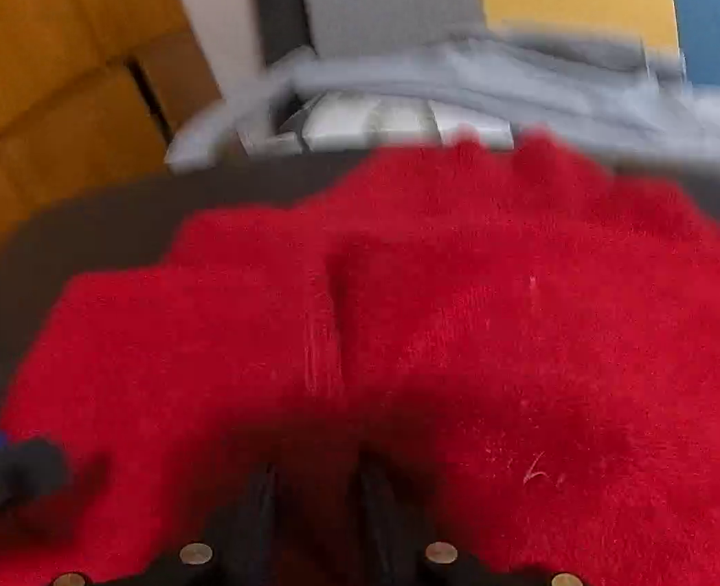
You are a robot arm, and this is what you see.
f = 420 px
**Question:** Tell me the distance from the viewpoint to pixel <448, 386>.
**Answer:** 14.1 centimetres

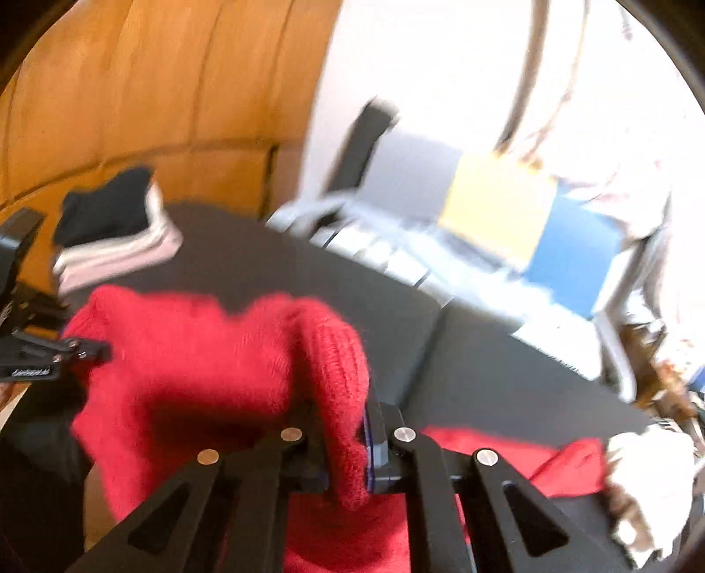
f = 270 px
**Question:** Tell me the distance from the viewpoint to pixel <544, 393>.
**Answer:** 33.3 centimetres

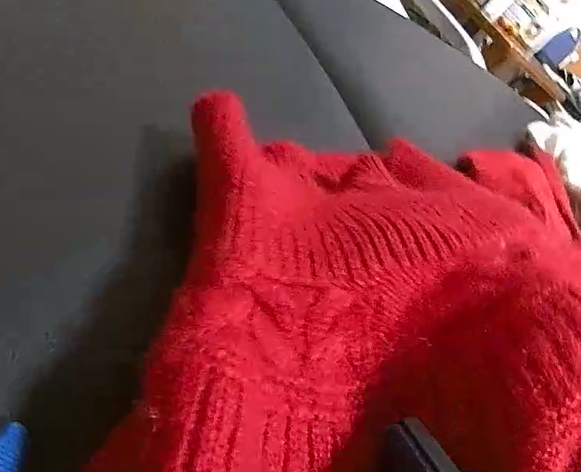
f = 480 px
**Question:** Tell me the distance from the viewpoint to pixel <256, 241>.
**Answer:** 14.2 centimetres

